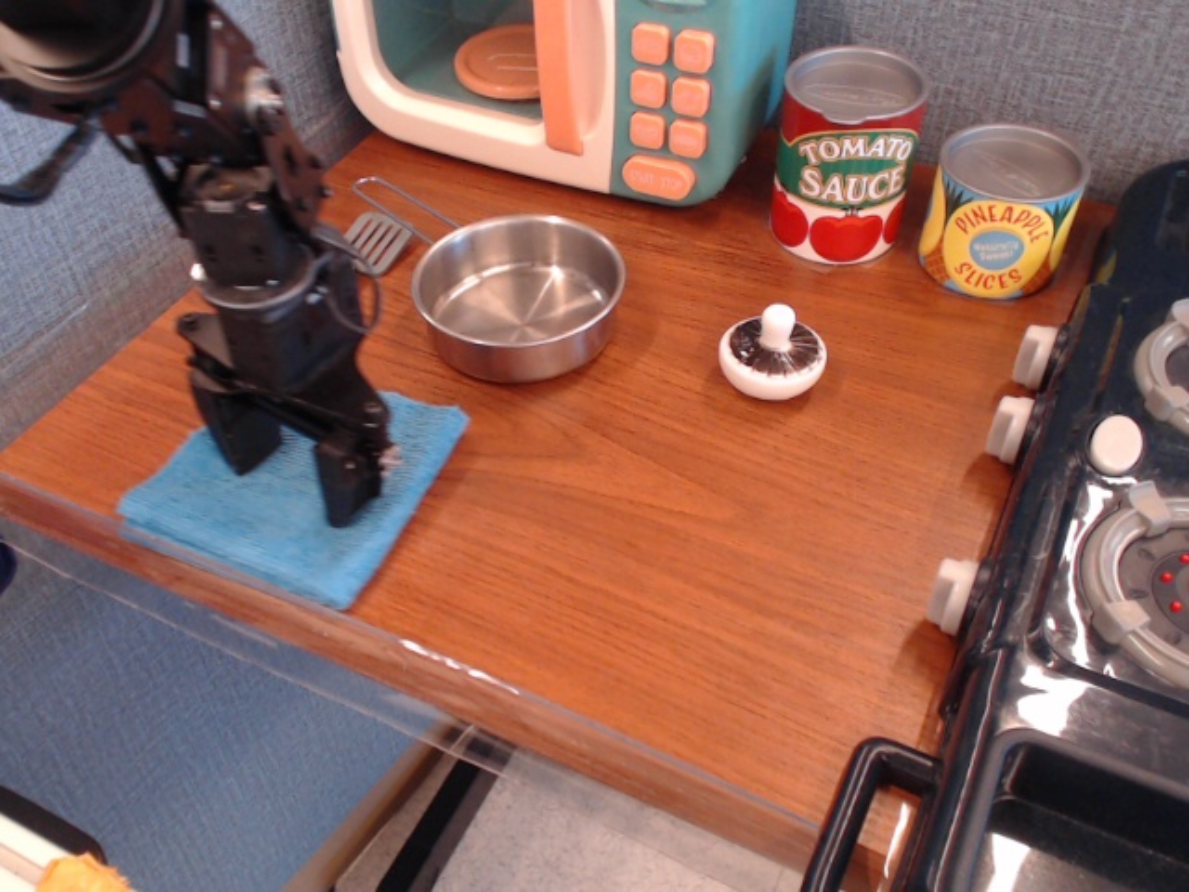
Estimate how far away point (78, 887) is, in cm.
25.5
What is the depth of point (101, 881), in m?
0.255
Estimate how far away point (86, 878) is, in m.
0.256
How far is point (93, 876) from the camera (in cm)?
25.6
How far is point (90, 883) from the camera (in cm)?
25.5
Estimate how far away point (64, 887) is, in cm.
25.5
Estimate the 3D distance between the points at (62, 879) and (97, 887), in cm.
0.9
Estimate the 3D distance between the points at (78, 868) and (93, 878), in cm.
0.5
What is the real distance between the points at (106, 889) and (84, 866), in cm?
0.8
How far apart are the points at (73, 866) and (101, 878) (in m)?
0.008
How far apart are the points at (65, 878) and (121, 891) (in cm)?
1.4
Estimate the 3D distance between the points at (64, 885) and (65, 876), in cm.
0.2
